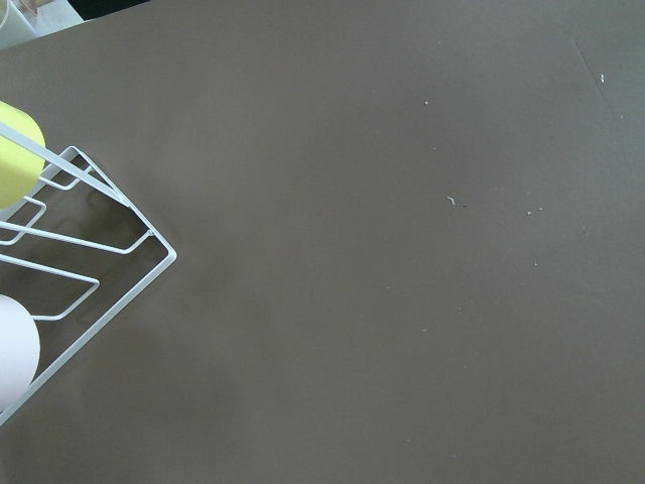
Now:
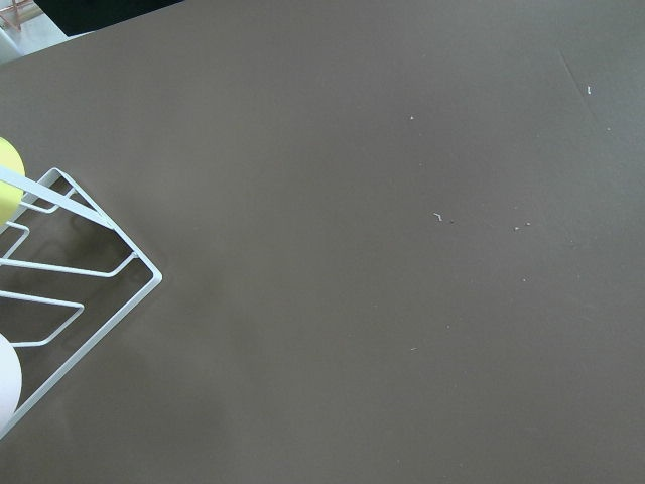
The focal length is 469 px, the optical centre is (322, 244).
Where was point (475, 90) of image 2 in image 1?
[489, 76]
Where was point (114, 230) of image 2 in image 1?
[130, 208]
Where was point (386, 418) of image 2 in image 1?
[397, 397]
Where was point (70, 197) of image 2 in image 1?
[88, 173]
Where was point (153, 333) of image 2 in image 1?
[167, 310]
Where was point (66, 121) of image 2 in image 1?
[83, 100]
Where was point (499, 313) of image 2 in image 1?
[510, 295]
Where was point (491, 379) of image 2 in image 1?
[501, 361]
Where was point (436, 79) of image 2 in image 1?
[452, 65]
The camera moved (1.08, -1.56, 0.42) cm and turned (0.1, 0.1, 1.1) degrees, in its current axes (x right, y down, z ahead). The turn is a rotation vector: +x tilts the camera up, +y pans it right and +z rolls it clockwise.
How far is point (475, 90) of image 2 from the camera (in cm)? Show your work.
In image 1: (489, 76)
Lens distortion: small
Without the rotation = (489, 76) rotated by (-0.1, -0.1, -1.1) degrees = (485, 74)
Disparity in y = 74 - 90 = -16 px
Pixels from centre = 74 - 244 = -170 px
Depth = (focal length × move down - pixels from centre × move ahead) / disparity = (469 × (-1.56) - (-170) × 0.42) / (-16) = (-731.64 - (-71.4)) / (-16) = -660.24 / (-16) = 41.3 cm
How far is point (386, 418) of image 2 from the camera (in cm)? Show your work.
In image 1: (397, 397)
Lens distortion: small
Without the rotation = (397, 397) rotated by (-0.1, -0.1, -1.1) degrees = (399, 396)
Disparity in y = 396 - 418 = -22 px
Pixels from centre = 396 - 244 = 152 px
Depth = (focal length × move down - pixels from centre × move ahead) / disparity = (469 × (-1.56) - 152 × 0.42) / (-22) = (-731.64 - 63.84) / (-22) = -795.48 / (-22) = 36.2 cm
